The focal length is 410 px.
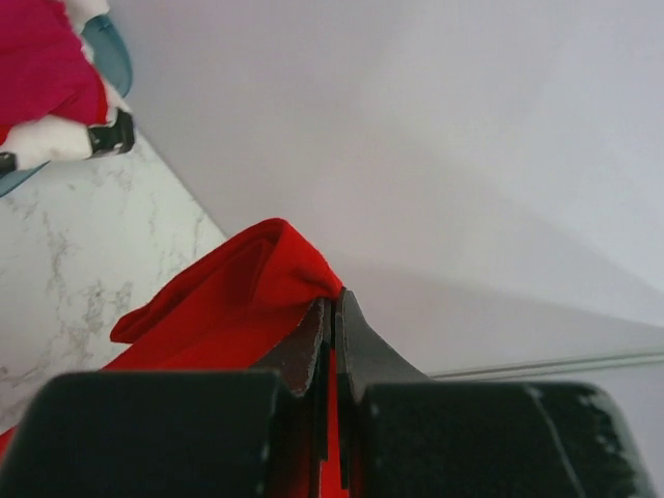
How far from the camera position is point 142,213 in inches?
24.84

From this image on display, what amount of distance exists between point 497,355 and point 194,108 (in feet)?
2.751

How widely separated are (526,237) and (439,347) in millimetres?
379

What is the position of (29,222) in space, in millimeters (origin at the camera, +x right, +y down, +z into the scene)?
(-363, -33, 473)

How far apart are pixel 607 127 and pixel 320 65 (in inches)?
15.99

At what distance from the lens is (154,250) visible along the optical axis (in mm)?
634

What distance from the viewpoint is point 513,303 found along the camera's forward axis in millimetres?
835

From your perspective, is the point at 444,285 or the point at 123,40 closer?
the point at 123,40

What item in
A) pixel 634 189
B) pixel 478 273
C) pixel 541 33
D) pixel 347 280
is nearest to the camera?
pixel 541 33

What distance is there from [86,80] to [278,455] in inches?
19.95

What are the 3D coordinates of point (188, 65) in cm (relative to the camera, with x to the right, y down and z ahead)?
(-21.4, -26.4, 57.8)

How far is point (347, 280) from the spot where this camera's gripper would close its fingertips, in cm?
70.7

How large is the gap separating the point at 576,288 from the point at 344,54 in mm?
615

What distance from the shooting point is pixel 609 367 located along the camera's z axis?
91.3cm

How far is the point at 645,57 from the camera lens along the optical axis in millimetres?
492

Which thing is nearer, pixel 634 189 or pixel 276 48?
pixel 276 48

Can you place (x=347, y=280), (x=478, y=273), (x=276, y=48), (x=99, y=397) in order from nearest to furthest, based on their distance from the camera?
1. (x=99, y=397)
2. (x=276, y=48)
3. (x=478, y=273)
4. (x=347, y=280)

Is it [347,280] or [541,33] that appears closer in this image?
[541,33]

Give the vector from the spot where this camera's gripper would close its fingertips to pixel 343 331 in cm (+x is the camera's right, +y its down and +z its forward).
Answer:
(0.3, 0.2, -4.8)

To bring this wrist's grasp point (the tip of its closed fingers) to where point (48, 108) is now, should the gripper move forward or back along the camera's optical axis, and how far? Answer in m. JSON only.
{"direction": "forward", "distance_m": 0.238}

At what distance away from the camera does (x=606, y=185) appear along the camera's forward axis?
2.035 feet

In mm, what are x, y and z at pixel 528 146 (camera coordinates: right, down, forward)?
(280, -152, 594)

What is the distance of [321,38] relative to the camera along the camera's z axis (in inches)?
20.84

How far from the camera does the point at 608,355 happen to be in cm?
91.5

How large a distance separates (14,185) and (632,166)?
0.779 meters

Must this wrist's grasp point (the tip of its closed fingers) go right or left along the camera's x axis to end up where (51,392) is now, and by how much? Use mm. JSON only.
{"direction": "left", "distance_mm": 22}

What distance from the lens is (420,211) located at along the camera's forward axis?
2.309 feet
